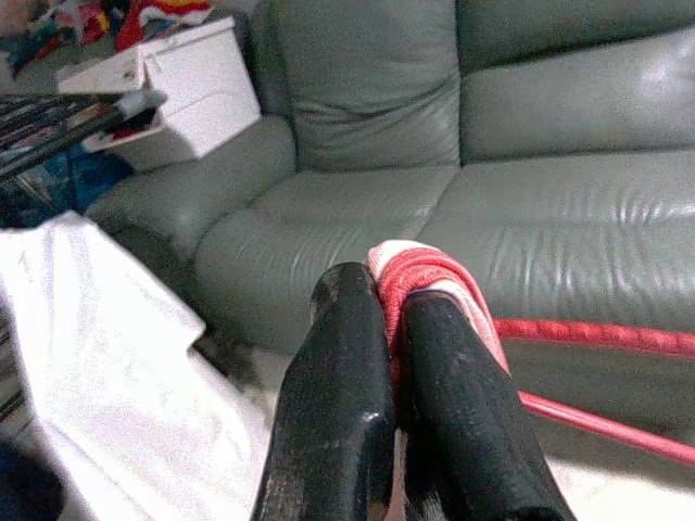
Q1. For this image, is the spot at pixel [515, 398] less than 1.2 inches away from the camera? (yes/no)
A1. no

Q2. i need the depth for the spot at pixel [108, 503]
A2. approximately 17.2 inches

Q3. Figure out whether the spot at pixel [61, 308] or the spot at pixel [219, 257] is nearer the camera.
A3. the spot at pixel [61, 308]

